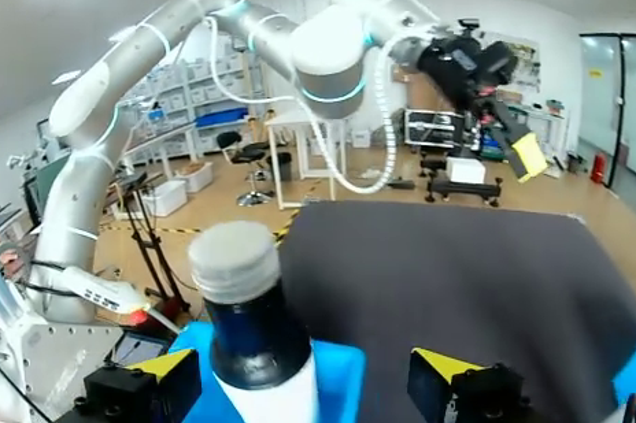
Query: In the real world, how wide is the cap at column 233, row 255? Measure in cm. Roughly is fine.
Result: 4 centimetres
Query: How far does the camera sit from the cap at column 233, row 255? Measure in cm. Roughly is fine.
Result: 11 centimetres
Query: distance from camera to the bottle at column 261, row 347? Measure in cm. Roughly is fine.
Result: 13 centimetres
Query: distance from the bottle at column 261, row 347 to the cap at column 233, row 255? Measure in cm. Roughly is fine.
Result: 5 centimetres
